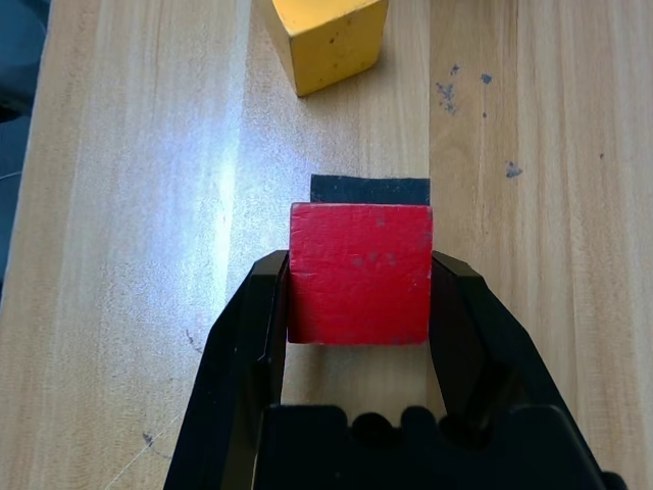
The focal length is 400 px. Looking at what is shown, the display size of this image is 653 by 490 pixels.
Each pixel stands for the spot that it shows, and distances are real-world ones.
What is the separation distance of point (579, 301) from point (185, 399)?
6.26 inches

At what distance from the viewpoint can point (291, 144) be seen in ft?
0.569

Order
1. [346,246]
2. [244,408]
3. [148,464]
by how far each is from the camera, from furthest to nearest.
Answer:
[148,464]
[346,246]
[244,408]

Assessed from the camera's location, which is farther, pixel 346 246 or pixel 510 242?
pixel 510 242

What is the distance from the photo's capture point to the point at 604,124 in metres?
0.174

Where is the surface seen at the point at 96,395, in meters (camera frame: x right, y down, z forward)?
(-0.086, 0.058, 0.153)

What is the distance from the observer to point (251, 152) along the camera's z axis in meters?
0.173

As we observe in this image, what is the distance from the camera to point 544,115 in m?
0.175

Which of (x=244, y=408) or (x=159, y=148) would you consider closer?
(x=244, y=408)

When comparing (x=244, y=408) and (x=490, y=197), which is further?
(x=490, y=197)

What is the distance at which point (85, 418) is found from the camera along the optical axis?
0.152m

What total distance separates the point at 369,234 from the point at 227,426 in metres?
0.064

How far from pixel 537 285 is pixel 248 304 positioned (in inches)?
4.86

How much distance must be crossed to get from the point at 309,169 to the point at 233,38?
0.236 ft

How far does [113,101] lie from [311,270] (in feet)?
0.421

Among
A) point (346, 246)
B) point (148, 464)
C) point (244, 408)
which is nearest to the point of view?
point (244, 408)

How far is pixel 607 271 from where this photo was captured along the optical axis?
161mm

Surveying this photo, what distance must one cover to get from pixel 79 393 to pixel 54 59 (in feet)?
0.474

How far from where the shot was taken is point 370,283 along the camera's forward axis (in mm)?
114

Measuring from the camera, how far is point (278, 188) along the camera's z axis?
0.170 meters

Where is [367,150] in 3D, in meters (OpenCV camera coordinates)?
(0.020, -0.040, 0.173)

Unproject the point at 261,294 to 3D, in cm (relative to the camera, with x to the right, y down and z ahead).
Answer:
(-1.4, 1.2, 9.7)

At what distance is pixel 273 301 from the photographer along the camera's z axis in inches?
3.78
